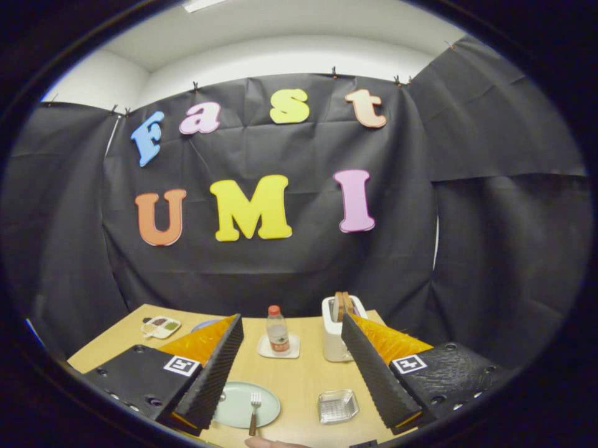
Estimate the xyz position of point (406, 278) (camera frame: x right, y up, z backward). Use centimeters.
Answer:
(52.8, -30.2, -84.8)

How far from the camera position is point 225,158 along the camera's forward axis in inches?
34.35

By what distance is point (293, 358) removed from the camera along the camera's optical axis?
1.573ft

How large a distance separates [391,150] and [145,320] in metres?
1.468

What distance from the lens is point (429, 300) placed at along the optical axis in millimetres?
800

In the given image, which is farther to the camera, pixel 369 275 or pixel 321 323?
pixel 369 275

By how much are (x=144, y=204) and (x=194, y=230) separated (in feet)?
1.217

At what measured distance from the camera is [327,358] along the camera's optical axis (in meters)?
0.449

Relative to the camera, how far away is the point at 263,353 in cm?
50.1

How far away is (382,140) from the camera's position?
2.771ft

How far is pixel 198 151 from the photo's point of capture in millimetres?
870

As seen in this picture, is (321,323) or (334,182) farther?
(334,182)

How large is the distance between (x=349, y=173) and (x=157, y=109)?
134.3cm

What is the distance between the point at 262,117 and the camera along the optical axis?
88.1 centimetres

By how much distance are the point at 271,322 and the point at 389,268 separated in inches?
25.49

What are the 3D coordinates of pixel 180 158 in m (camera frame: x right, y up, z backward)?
(-0.621, 0.402, -0.870)

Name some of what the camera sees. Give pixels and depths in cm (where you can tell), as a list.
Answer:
- holder [337, 406]
- coaster [292, 352]: 50.8 cm
- toaster [335, 328]: 44.2 cm
- light wooden table [298, 376]: 39.4 cm
- plate [238, 404]
- small tray [161, 326]: 55.7 cm
